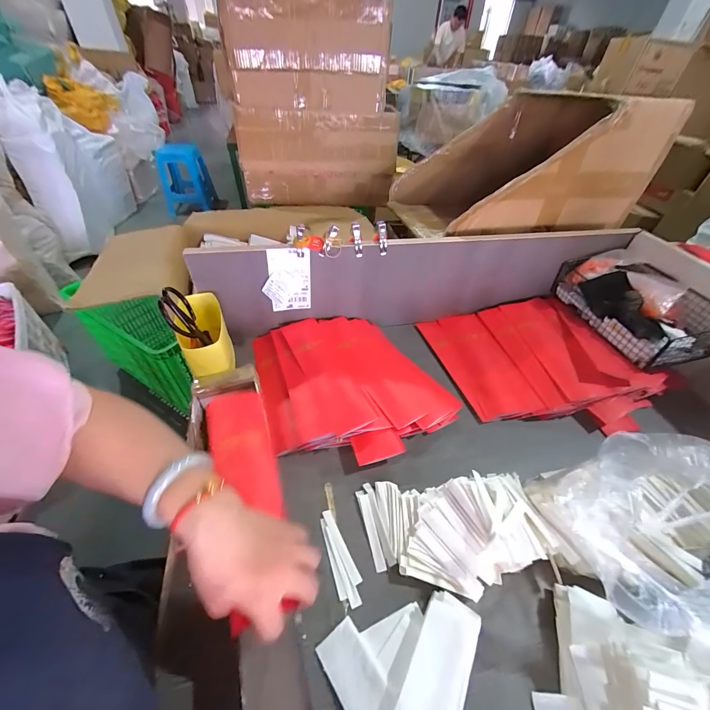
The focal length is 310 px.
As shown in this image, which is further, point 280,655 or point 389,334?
point 389,334

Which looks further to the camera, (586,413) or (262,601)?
(586,413)

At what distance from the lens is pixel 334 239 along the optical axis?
0.56m

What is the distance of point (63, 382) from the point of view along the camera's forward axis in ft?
0.85

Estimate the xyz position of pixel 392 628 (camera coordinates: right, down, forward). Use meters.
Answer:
(0.042, 0.303, 0.344)

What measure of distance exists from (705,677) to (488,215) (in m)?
0.70

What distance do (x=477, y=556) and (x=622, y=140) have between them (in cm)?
78.9

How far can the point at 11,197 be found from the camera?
1.67 metres

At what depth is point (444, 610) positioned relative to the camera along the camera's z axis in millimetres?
341

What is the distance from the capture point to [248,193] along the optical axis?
112.5 centimetres

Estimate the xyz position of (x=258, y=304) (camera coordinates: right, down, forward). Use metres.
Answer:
(-0.191, -0.100, 0.615)

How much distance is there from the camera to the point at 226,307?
611mm

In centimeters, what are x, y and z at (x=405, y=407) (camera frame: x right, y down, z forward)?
(8.7, 9.0, 53.3)

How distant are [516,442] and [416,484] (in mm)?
200

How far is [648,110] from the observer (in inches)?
23.15

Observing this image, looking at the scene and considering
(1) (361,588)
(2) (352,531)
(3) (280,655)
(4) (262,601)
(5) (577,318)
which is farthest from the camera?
(5) (577,318)

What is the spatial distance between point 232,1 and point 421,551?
1.37m

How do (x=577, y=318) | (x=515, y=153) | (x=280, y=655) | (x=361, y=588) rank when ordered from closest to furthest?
1. (x=280, y=655)
2. (x=361, y=588)
3. (x=577, y=318)
4. (x=515, y=153)

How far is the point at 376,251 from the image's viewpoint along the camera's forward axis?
58.4 centimetres

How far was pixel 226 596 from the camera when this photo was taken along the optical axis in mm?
253

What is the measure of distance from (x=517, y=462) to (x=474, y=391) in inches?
5.58

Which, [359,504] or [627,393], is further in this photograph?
[627,393]

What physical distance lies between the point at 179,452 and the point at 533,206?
0.78 metres
